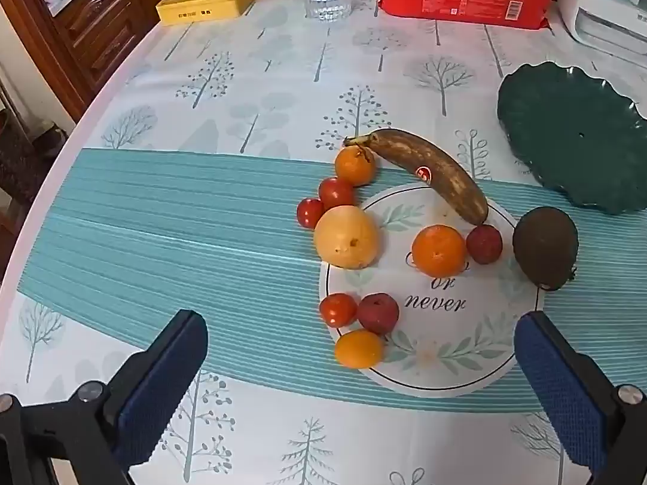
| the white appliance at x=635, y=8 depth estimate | 397 millimeters |
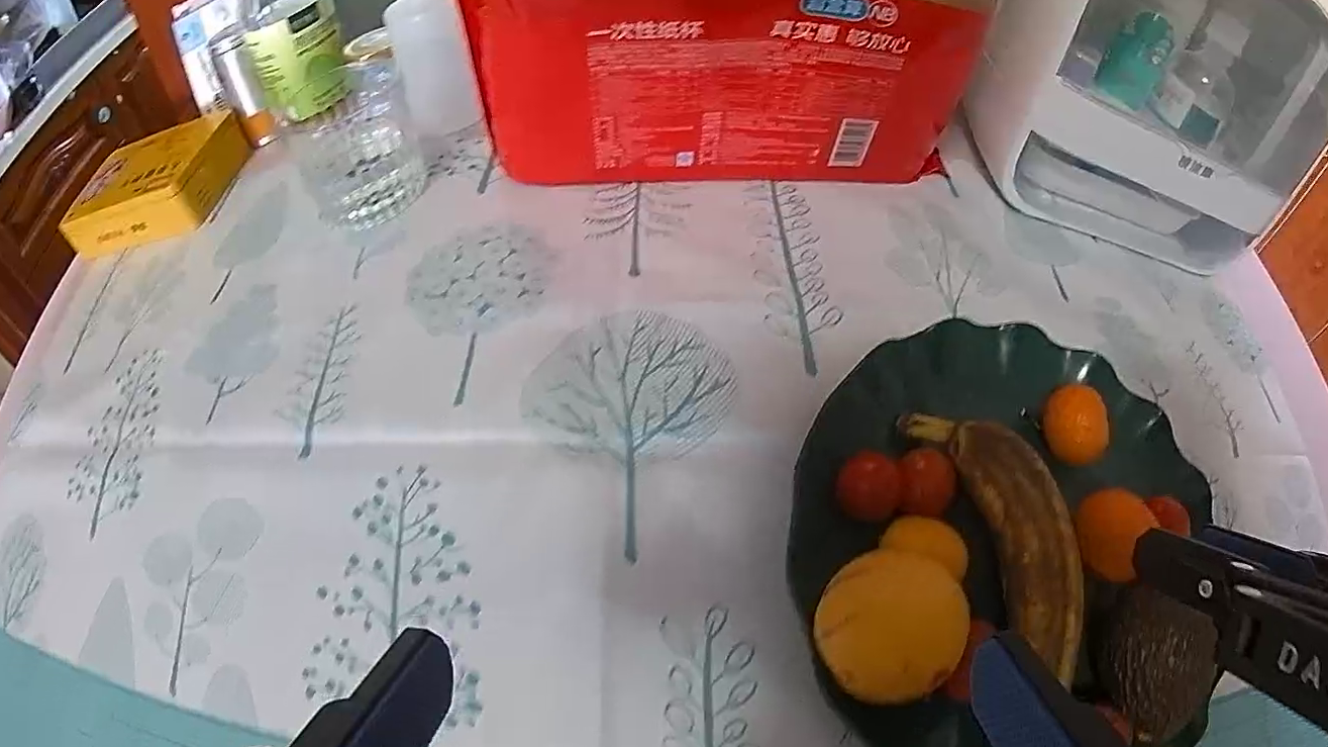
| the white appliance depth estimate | 281 millimeters |
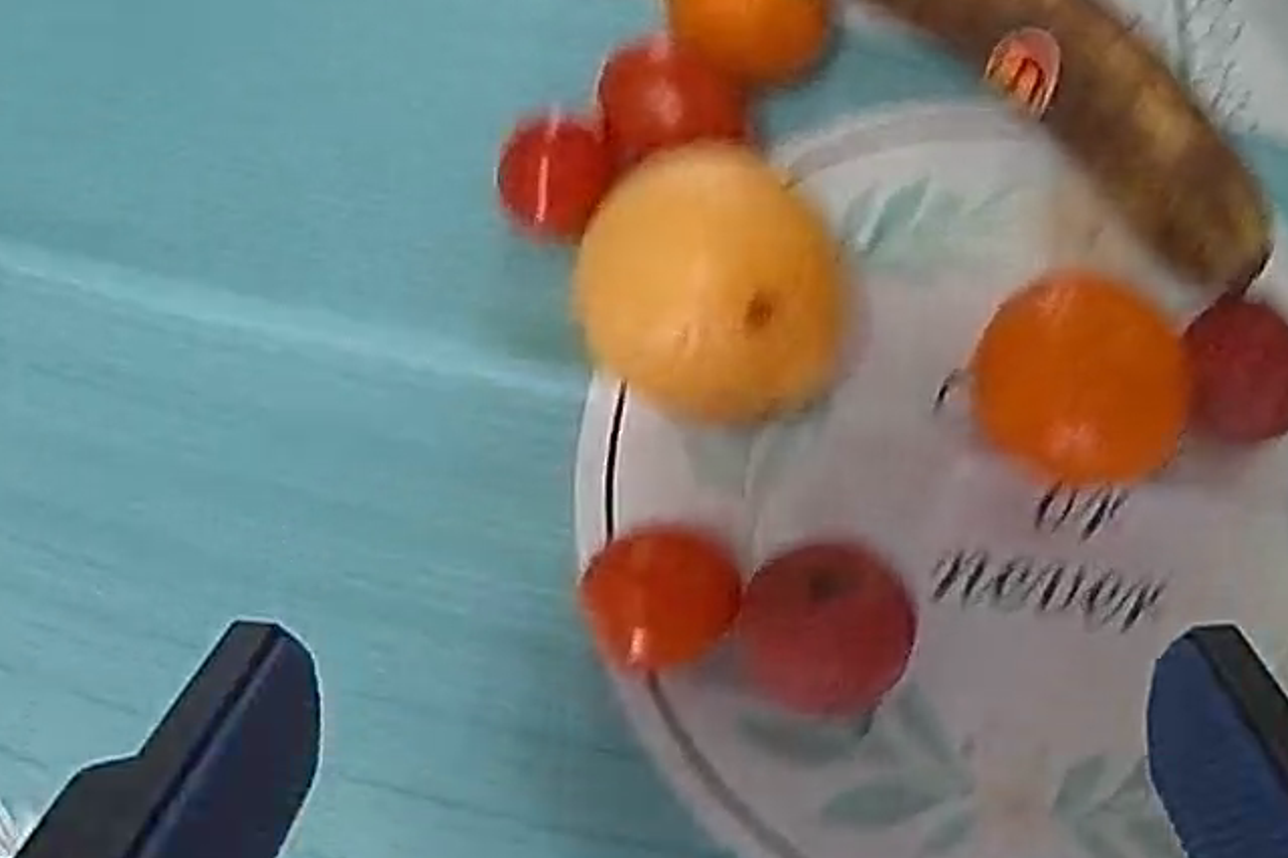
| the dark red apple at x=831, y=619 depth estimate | 217 millimeters |
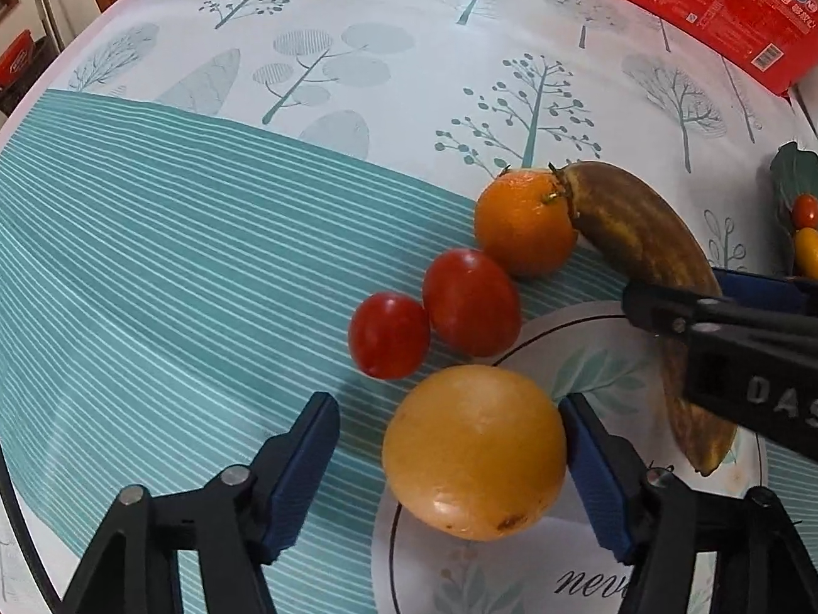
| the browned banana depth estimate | 133 millimeters |
